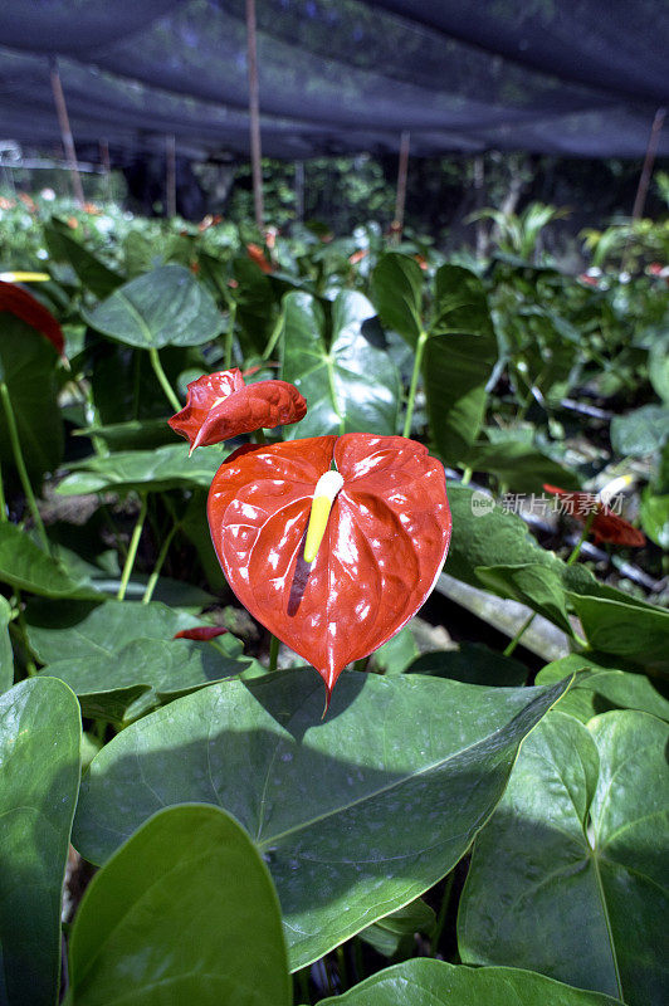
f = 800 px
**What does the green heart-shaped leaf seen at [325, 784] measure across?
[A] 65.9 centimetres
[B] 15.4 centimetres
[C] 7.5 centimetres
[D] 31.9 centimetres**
[B] 15.4 centimetres

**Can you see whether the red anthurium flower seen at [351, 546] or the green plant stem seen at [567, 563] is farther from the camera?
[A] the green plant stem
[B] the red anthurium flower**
[A] the green plant stem

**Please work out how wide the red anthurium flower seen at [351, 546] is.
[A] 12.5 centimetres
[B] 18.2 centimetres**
[A] 12.5 centimetres

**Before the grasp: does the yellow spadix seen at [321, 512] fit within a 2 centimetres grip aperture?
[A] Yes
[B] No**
[A] Yes

